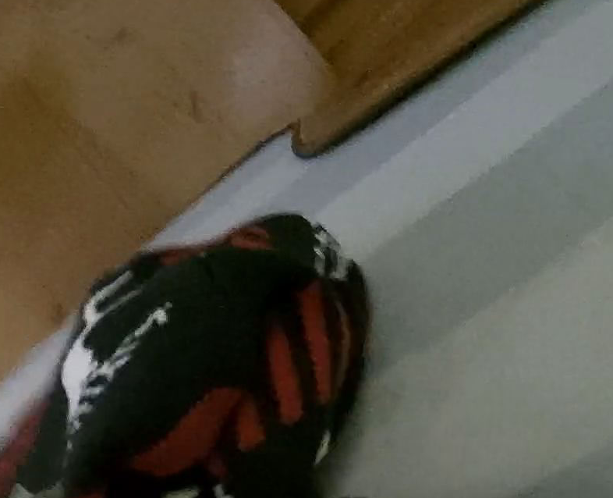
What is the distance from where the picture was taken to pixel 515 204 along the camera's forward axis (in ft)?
0.626

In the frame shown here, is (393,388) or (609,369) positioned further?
(393,388)

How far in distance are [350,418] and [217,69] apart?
32.3 centimetres

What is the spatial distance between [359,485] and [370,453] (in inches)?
0.41

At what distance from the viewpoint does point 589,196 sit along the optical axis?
0.166 m

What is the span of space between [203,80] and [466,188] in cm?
26.9

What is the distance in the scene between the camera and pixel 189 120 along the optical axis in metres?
0.436

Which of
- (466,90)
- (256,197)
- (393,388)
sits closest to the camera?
(393,388)

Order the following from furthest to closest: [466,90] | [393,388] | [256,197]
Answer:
[256,197]
[466,90]
[393,388]

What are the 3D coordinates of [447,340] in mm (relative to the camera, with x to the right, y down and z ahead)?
(42, 26, 168)

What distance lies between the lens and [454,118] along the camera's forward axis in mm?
269

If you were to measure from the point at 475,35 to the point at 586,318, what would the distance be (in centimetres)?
22.2

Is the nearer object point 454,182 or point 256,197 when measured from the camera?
point 454,182

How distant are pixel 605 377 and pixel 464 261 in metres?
0.076

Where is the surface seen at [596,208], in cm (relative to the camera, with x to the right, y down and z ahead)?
(8.8, -1.6, 16.0)

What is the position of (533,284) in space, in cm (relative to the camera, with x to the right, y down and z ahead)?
(6.6, 0.8, 15.9)

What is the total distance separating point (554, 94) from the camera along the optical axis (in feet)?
0.723

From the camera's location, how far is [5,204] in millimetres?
432

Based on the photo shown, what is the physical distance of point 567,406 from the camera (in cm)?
12.2

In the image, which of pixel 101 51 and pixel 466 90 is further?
pixel 101 51

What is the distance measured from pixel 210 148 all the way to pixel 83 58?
122mm

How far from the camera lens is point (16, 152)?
1.369 feet

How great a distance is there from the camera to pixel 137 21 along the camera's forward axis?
0.402 meters
